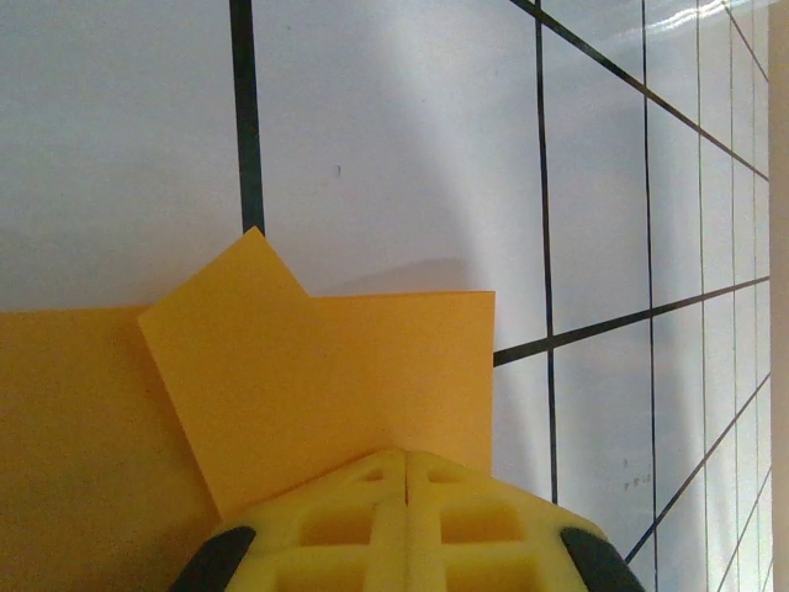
1. Give the sideways, vertical and forward/back distances from the fingertips to the paper at <308, 395>.
A: left by 1 inch; down by 1 inch; back by 0 inches
B: left by 1 inch; up by 1 inch; back by 0 inches
B
